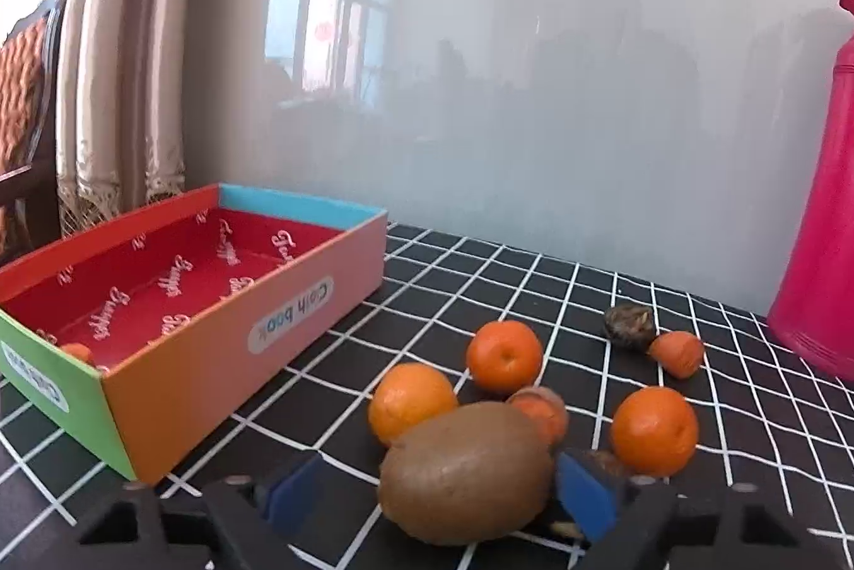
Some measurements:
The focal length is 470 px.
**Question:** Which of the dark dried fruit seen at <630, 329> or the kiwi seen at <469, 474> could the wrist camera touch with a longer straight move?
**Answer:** the dark dried fruit

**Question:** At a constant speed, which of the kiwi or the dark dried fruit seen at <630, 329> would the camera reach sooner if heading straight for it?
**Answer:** the kiwi

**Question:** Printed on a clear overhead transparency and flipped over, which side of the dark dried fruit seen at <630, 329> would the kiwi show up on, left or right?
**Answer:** right

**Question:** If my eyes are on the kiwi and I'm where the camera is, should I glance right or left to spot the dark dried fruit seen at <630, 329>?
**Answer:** right

